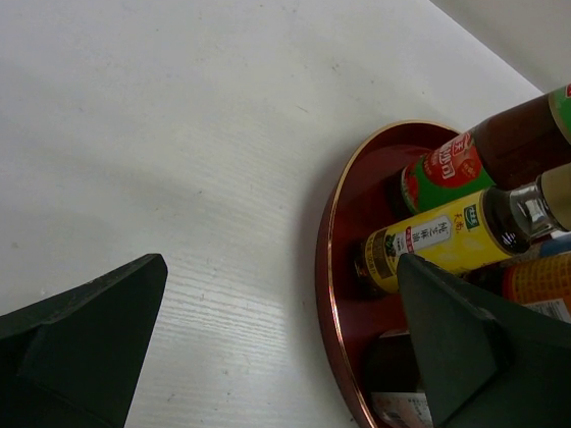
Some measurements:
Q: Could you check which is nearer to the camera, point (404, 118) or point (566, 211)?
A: Point (566, 211)
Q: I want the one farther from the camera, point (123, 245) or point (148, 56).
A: Point (148, 56)
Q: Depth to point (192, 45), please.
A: 27.1 cm
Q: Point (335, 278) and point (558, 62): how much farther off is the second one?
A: 30.7 cm
